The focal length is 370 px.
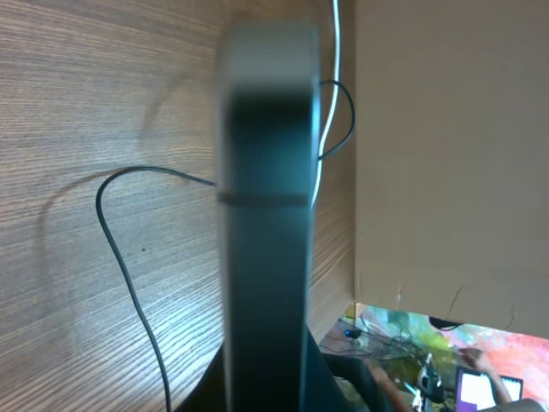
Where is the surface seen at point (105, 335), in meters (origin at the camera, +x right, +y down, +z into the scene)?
(-0.157, 0.120, 0.341)

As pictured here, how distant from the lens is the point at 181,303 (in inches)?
16.59

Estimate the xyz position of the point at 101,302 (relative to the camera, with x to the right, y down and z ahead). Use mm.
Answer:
(-157, 88, 333)

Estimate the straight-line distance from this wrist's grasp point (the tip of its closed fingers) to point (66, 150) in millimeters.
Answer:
273

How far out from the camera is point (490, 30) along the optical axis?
0.665m

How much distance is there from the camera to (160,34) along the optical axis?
1.204ft

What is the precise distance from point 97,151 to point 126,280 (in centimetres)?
12.5

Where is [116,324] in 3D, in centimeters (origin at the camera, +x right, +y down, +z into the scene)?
(-15.1, 11.3, 34.9)

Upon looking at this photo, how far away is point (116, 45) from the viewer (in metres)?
0.327

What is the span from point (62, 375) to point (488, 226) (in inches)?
29.55

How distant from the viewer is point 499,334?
6.795ft

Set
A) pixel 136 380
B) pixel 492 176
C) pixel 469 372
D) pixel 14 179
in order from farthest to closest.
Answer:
1. pixel 469 372
2. pixel 492 176
3. pixel 136 380
4. pixel 14 179

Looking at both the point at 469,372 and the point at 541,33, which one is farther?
the point at 469,372

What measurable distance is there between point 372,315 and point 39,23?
8.131ft

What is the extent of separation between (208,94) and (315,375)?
40.0 cm

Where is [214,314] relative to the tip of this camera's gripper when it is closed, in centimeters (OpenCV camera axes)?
(-7.5, 10.4, 37.8)

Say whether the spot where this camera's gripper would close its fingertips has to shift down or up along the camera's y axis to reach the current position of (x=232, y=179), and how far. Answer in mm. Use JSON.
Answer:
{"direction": "up", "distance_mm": 38}

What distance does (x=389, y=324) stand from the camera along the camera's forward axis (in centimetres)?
239.8

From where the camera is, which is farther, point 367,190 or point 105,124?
point 367,190

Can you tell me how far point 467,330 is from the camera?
216.2 centimetres

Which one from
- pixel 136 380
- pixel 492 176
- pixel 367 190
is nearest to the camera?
pixel 136 380

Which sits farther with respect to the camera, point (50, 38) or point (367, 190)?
point (367, 190)

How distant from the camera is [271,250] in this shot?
53mm

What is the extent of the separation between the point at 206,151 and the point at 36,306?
0.232 m

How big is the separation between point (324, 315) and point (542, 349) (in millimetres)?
1865

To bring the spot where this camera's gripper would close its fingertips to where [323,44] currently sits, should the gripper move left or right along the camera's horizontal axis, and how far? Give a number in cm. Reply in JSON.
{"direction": "right", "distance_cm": 9.0}

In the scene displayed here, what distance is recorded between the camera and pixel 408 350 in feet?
7.713
